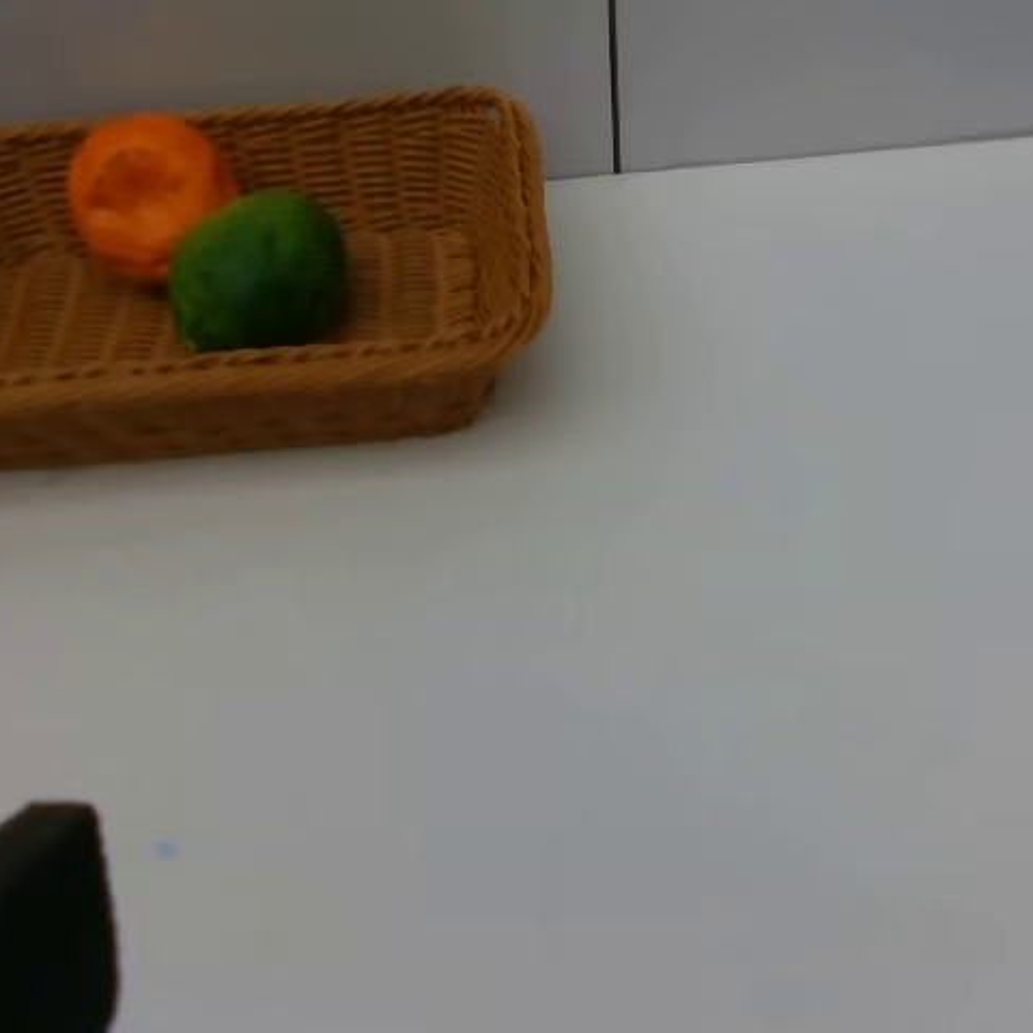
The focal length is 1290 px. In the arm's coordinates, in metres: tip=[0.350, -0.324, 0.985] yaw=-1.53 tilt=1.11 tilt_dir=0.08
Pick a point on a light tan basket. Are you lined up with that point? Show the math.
Light tan basket: pixel (5, 412)
Where the gripper would land if lowered vertically: below the image
Gap right in the image ~ -0.225 m
Gap up in the image ~ 0.293 m
Image right, in the arm's axes = (cos(yaw), sin(yaw)) = (cos(-1.53), sin(-1.53)) = (0.041, -0.999)
Image up, in the arm's axes = (-sin(yaw), cos(yaw)) = (0.999, 0.041)
Move = gap right * image right + gap up * image up = -0.225 * (0.041, -0.999) + 0.293 * (0.999, 0.041) = (0.283, 0.237) m
Goal = tip + move = (0.350, -0.324) + (0.283, 0.237) = (0.633, -0.087) m
Length of the move = sqrt(0.283**2 + 0.237**2) = 0.369 m
Lined up (within 0.02 m)? 0.369 >= 0.02, so no
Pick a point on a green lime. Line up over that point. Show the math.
Green lime: pixel (259, 267)
Where the gripper would land if lowered vertically: below the image
Gap right in the image ~ -0.141 m
Gap up in the image ~ 0.368 m
Image right, in the arm's axes = (cos(yaw), sin(yaw)) = (cos(-1.53), sin(-1.53)) = (0.041, -0.999)
Image up, in the arm's axes = (-sin(yaw), cos(yaw)) = (0.999, 0.041)
Move = gap right * image right + gap up * image up = -0.141 * (0.041, -0.999) + 0.368 * (0.999, 0.041) = (0.362, 0.156) m
Goal = tip + move = (0.350, -0.324) + (0.362, 0.156) = (0.712, -0.168) m
Length of the move = sqrt(0.362**2 + 0.156**2) = 0.394 m
Lined up before the move (within 0.02 m)? 0.394 >= 0.02, so no
